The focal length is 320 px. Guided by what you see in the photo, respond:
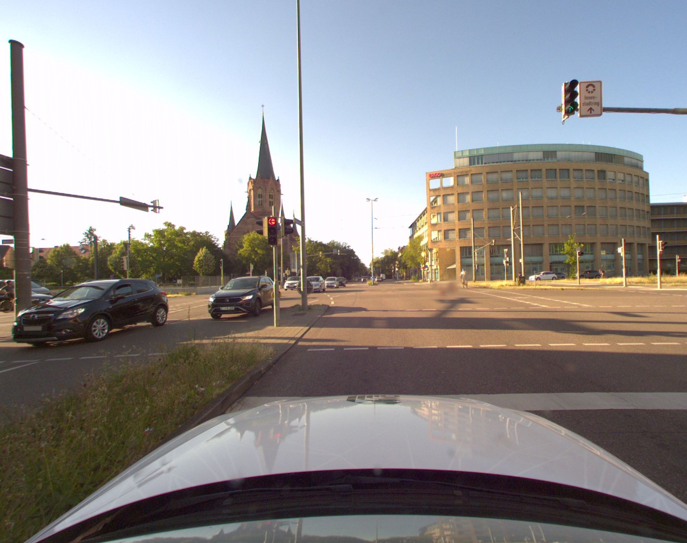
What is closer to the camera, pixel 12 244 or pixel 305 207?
pixel 305 207

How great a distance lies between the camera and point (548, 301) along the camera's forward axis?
560 inches

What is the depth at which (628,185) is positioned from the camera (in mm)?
60678

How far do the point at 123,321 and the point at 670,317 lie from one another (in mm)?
16386

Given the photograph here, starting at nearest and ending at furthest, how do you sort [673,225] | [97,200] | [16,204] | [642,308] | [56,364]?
[56,364] < [642,308] < [16,204] < [97,200] < [673,225]

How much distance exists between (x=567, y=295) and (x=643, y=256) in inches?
2765

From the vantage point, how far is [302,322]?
1022 centimetres

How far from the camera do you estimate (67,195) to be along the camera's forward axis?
54.6 ft

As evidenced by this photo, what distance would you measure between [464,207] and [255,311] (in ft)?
190

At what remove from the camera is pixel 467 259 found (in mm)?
62320

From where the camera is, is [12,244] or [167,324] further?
[12,244]

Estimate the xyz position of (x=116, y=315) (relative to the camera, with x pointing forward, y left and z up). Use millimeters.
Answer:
(9892, 6466, -1257)

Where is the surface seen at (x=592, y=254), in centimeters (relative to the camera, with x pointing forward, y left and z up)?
(5917, -4861, 323)

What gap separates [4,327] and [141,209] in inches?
399

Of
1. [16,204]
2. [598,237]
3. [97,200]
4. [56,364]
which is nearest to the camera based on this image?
[56,364]

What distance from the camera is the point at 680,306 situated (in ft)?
37.8

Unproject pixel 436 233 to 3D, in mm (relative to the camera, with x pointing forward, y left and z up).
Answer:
(75714, -22577, 8989)

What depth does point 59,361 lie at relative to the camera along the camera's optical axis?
7.02m

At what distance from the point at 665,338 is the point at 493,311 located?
5.17 metres

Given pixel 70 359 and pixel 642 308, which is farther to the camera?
pixel 642 308

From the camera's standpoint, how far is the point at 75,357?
7198mm

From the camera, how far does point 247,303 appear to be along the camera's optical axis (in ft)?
41.1

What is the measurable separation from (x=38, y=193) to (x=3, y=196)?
43.6 inches
